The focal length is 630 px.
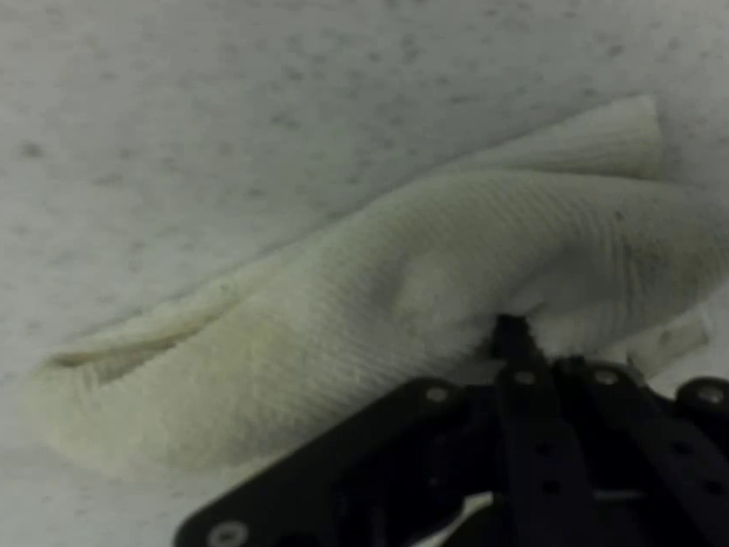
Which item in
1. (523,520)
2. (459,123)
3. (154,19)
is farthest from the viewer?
(459,123)

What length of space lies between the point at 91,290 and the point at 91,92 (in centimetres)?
4.5

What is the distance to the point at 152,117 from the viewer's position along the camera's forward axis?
0.422 feet

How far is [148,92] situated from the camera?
0.126 metres

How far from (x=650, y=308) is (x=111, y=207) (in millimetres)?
131

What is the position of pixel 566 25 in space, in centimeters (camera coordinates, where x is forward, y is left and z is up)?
(13.5, -4.4, 5.4)

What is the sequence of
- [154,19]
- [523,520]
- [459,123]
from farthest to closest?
1. [459,123]
2. [154,19]
3. [523,520]

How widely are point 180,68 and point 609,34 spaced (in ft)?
0.303

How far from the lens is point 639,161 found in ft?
0.503

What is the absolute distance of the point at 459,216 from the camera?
0.481ft

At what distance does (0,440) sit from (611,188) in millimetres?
161

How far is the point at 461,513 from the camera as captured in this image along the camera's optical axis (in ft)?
0.406

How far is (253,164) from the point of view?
13.7cm

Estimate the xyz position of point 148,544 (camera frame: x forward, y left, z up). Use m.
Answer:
(0.190, 0.063, -0.079)

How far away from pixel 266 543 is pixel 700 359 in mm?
169

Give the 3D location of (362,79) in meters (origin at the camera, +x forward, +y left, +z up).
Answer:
(0.132, 0.000, 0.041)

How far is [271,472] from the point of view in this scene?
10.1cm

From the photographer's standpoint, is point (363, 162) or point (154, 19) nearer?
point (154, 19)

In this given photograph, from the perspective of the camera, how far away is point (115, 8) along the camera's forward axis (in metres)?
0.118

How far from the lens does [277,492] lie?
0.095 metres

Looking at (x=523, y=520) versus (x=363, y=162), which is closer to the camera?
(x=523, y=520)

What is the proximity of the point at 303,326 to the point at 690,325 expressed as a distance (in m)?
0.118
